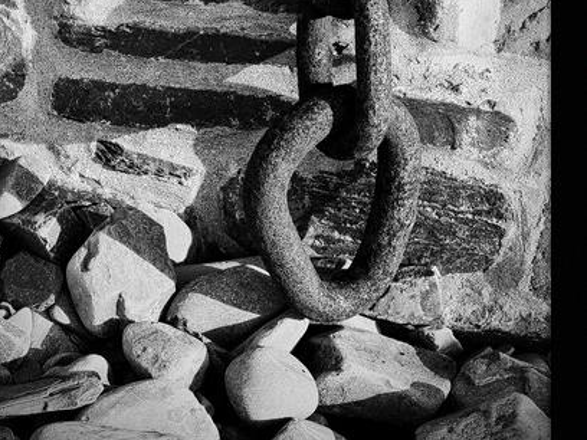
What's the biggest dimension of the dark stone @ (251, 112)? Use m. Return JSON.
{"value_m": 0.428}
